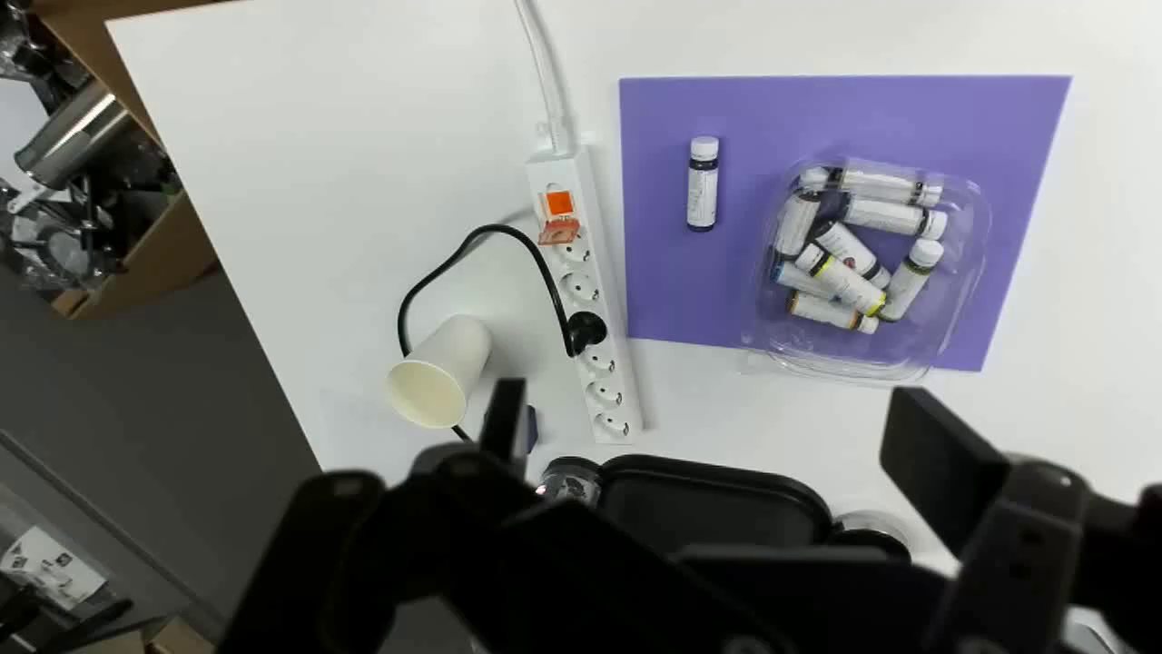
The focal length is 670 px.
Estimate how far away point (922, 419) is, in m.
0.142
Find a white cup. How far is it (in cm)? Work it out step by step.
Pixel: (433, 378)
Opposite edges: (415, 422), (458, 314)
Span in pixels = √((458 − 415)² + (422 − 314)²) = 116 px
Physical span ≈ 12.7 cm
Depth = focal length × physical span ÷ span in pixels = 670 × 12.7 ÷ 116 = 73.4 cm
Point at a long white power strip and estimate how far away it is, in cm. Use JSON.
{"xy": [563, 184], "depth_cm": 58.1}
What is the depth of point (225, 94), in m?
0.660
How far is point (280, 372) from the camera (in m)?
0.884
